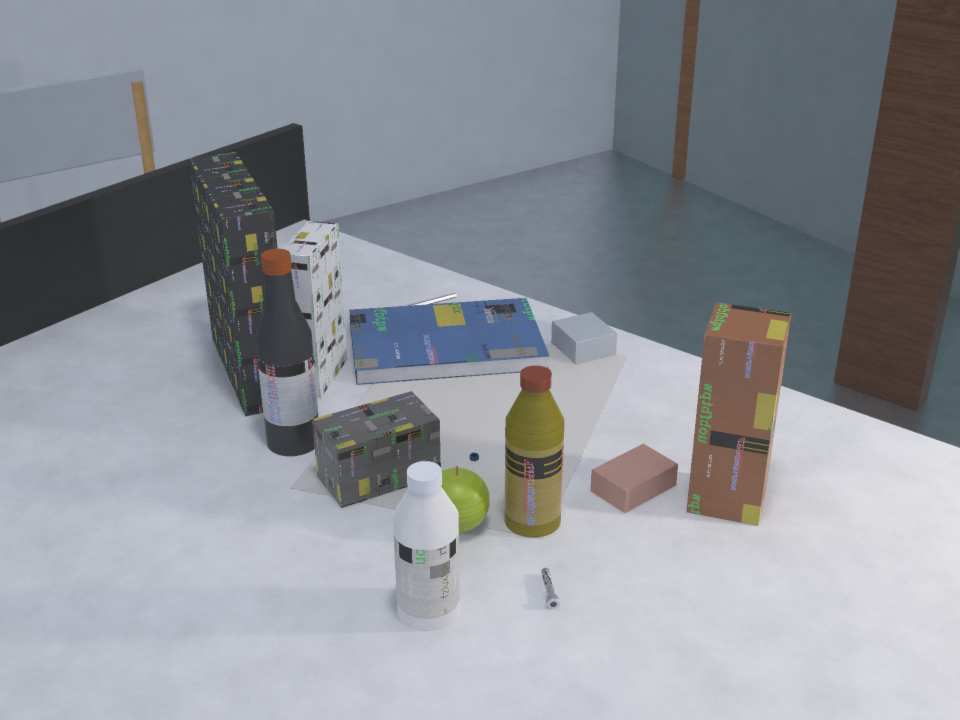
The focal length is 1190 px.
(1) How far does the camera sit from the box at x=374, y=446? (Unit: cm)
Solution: 121.7
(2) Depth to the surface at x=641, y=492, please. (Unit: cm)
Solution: 122.8
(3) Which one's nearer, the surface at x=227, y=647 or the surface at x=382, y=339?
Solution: surface at x=227, y=647
